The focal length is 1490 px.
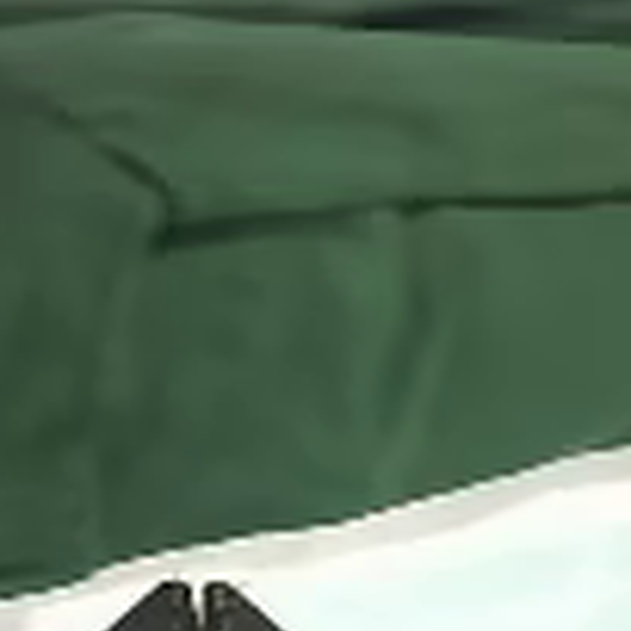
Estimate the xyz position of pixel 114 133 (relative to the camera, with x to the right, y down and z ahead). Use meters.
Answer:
(-0.044, -0.040, 0.329)

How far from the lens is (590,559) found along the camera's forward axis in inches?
16.90

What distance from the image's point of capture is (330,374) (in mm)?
355

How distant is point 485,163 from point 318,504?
9.7 centimetres

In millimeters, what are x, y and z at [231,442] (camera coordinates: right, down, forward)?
(-19, 29, 343)

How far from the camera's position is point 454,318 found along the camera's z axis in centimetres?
37.5

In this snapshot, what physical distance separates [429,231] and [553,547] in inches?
4.17

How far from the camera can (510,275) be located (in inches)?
15.15

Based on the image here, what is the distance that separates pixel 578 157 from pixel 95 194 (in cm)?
13.7

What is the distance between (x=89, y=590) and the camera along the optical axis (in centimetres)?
33.1

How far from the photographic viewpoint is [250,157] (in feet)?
1.14

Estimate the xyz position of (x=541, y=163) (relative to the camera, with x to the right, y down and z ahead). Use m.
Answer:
(0.058, -0.039, 0.391)

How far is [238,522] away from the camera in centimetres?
34.5

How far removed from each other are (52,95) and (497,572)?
181 millimetres

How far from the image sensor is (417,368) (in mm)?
368

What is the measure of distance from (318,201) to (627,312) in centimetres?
10.1

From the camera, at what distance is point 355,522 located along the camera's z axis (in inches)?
14.82

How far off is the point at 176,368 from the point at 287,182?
0.170ft
